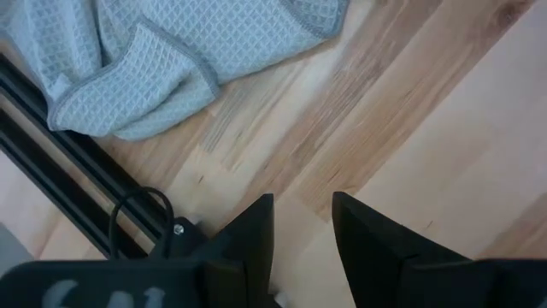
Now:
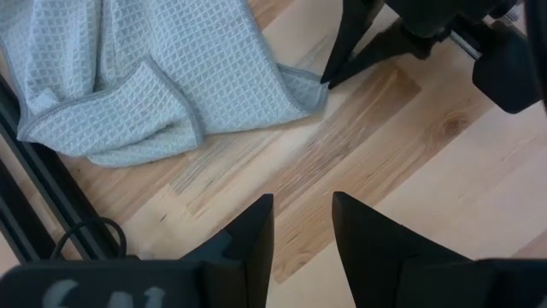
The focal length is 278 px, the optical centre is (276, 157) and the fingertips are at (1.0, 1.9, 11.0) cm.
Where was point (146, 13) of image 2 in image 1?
out of view
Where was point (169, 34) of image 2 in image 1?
out of view
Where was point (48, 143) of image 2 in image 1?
[75, 128]
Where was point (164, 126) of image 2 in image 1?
[177, 84]
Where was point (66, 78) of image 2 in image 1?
[74, 58]
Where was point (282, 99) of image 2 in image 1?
[291, 24]
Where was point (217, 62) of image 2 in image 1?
[212, 2]
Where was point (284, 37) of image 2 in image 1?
out of view
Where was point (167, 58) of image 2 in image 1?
[161, 12]
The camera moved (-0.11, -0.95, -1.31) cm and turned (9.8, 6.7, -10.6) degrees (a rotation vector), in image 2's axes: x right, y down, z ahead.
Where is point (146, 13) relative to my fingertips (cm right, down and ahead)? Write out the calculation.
In image 1: out of view, so can't triangulate
Depth by eye ≈ 25.9 cm
Right of the camera ≈ -12.2 cm
Down from the camera ≈ -13.6 cm
From the fingertips = (right, down, depth) - fingertips = (-12.2, -13.6, 25.9) - (1.0, 1.9, 11.0) = (-13.2, -15.5, 14.9) cm
Between the fingers? no
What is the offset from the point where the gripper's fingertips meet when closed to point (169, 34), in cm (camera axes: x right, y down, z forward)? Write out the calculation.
In image 1: out of view, so can't triangulate
Depth by eye ≈ 25.1 cm
Right of the camera = (x - centre x) × depth / focal length = (169 - 276) × 25.1 / 278 = -9.7 cm
Down from the camera = (y - centre y) × depth / focal length = (34 - 157) × 25.1 / 278 = -11.1 cm
From the fingertips = (right, down, depth) - fingertips = (-9.7, -11.1, 25.1) - (1.0, 1.9, 11.0) = (-10.7, -13.0, 14.1) cm
Between the fingers? no
